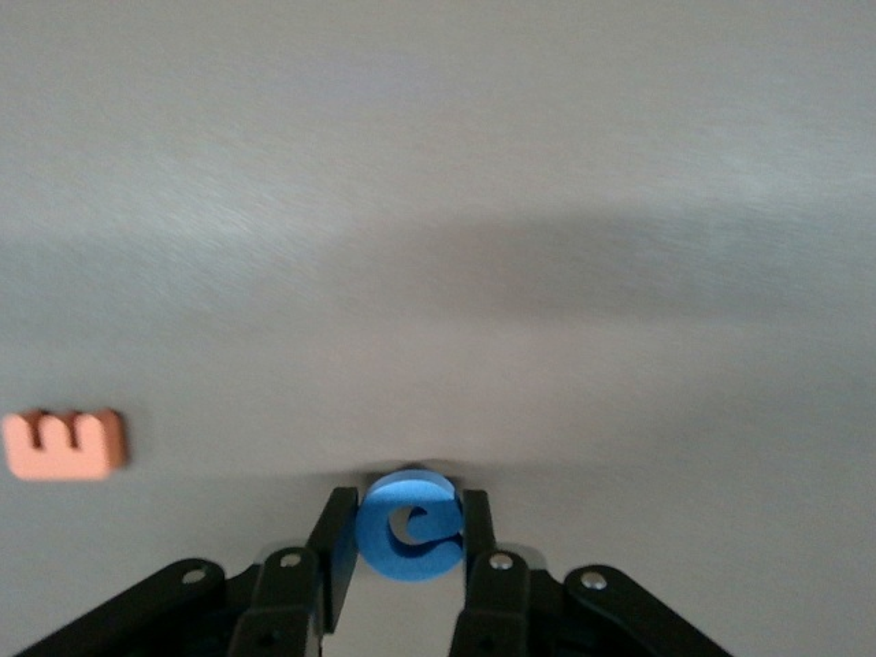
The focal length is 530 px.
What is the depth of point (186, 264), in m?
0.158
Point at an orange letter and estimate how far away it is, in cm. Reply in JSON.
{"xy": [66, 444], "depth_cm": 16.1}
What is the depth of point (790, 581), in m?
0.169
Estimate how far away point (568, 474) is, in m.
0.165
